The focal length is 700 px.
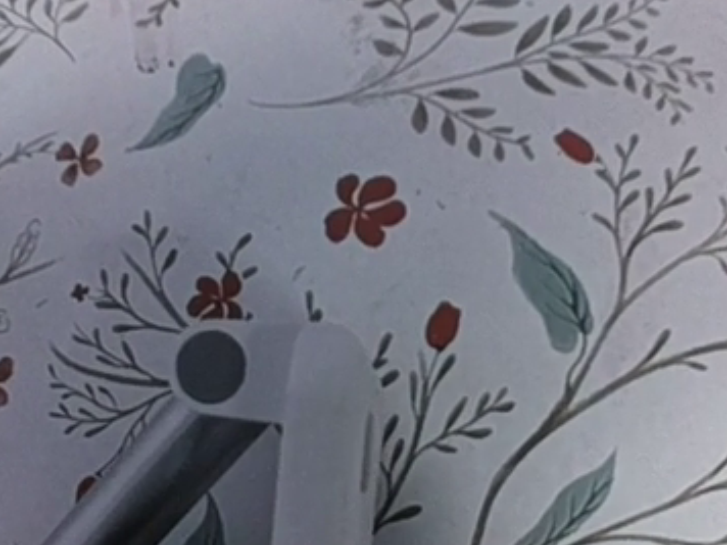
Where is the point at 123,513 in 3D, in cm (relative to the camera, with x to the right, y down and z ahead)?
(-3.5, 3.4, 9.2)

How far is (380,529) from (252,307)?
52 millimetres

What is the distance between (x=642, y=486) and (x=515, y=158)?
74mm

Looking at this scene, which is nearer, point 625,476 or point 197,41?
point 625,476

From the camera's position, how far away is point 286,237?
145 mm

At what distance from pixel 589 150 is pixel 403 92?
0.04m

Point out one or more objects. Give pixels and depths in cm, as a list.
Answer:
- white phone stand (313, 535): 7.0 cm

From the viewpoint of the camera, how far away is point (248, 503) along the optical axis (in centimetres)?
13.3

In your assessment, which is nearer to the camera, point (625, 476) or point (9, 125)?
point (625, 476)

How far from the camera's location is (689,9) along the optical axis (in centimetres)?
15.2

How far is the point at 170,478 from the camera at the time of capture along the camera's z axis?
9.2 cm

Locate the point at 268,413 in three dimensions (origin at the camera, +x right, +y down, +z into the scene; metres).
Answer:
(-0.012, 0.017, 0.082)

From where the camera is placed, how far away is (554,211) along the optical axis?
14.2cm

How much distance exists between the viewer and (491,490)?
0.428ft

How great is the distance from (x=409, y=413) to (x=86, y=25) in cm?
12.4

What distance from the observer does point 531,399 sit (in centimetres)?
13.4

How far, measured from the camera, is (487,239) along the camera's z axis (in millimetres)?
142

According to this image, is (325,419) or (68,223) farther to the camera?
(68,223)
